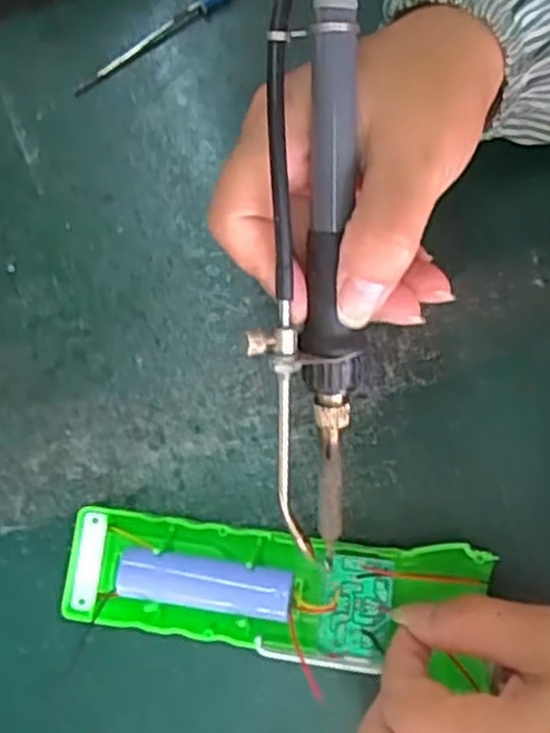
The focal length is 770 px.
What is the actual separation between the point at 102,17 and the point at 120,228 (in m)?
0.10

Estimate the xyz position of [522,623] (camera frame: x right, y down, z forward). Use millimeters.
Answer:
(80, 80, 251)

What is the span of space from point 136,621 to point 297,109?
0.20 meters

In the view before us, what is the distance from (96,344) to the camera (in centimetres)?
33.2

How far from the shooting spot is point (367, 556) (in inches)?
11.59

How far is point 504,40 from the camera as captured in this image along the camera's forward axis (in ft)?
0.79

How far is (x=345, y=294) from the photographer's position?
0.743 feet

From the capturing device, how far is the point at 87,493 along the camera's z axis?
1.076 feet

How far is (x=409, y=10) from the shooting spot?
252 millimetres

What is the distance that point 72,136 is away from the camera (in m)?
0.34

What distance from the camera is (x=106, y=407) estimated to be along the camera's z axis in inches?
13.00

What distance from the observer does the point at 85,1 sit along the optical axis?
345mm

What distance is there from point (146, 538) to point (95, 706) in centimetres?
6.7

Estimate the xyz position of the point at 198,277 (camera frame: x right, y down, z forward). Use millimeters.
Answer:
(-32, -40, 331)

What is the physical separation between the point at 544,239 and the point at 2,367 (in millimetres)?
240

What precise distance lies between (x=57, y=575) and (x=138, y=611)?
0.04 meters

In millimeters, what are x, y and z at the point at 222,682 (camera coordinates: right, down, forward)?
(-20, 121, 316)
